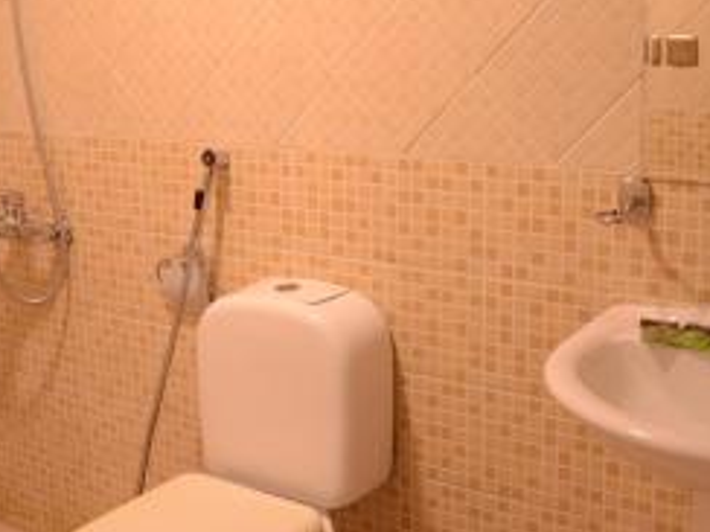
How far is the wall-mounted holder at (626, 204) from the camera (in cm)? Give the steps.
Edges: (593, 214), (652, 214)
True size ≈ 9.1 cm
Size in the image = 652 − 593 = 59 px
Focal length ≈ 1100 px
Distance = focal length × true size / size in the image = 1100 × 9.1 / 59 = 169.7 cm
